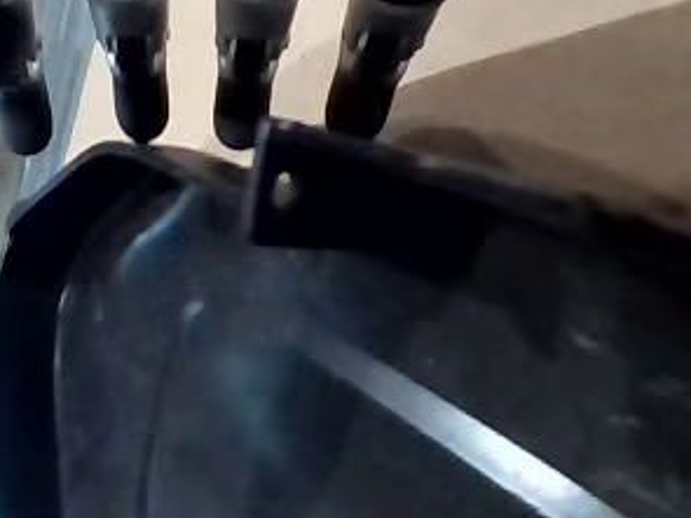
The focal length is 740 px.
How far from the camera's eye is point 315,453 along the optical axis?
17.6 centimetres

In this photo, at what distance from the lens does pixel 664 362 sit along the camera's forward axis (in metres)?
0.14

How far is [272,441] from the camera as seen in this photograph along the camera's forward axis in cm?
18.1

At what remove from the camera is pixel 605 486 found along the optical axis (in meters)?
0.14

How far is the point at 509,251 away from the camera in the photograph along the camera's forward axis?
148mm

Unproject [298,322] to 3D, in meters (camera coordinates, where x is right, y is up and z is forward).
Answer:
(-0.011, -0.015, 0.175)

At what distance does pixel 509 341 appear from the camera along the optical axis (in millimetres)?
150

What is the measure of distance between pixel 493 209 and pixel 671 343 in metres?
0.03

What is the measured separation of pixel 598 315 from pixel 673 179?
0.084 ft

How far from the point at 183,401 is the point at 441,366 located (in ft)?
0.25

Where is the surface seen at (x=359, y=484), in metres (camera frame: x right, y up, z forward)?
(0.002, -0.050, 0.170)

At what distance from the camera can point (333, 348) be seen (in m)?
0.17

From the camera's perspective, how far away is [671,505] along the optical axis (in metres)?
0.14

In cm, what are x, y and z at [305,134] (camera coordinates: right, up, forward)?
(-0.7, 2.1, 13.0)

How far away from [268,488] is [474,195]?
0.09 m

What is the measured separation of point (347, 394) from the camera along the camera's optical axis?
0.17 m

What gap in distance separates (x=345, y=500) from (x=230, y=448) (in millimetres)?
32
